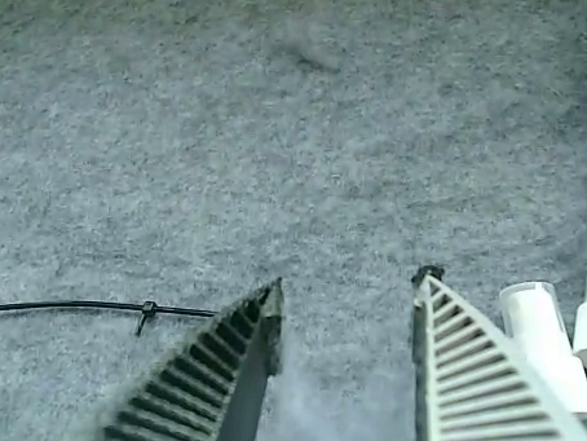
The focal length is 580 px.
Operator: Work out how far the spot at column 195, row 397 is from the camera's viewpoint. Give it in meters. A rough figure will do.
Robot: 0.10 m
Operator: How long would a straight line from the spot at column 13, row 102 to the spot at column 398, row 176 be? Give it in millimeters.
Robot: 198 mm
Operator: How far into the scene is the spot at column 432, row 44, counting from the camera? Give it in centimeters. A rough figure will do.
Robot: 27 cm
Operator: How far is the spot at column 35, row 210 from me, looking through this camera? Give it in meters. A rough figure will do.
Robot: 0.26 m
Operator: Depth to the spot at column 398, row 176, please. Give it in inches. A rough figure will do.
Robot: 9 in
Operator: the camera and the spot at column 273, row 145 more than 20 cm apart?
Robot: yes
